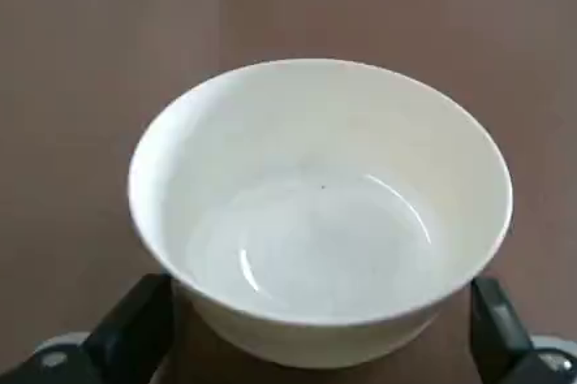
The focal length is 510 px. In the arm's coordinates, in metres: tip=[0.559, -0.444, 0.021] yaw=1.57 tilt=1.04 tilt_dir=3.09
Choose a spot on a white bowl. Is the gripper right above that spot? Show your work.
White bowl: pixel (323, 205)
Spot straight below the gripper: (320, 316)
Offset right in the image ~ -0.001 m
Offset up in the image ~ 0.048 m
Image right, in the arm's axes = (cos(yaw), sin(yaw)) = (cos(1.57), sin(1.57)) = (0.001, 1.000)
Image up, in the arm's axes = (-sin(yaw), cos(yaw)) = (-1.000, 0.001)
Move = offset right * image right + offset up * image up = -0.001 * (0.001, 1.000) + 0.048 * (-1.000, 0.001) = (-0.048, -0.001) m
Target = tip + move = (0.559, -0.444) + (-0.048, -0.001) = (0.511, -0.445) m
Distance to move = sqrt((-0.048)**2 + (-0.001)**2) = 0.048 m
Lined up (within 0.02 m)? 0.048 >= 0.02, so no
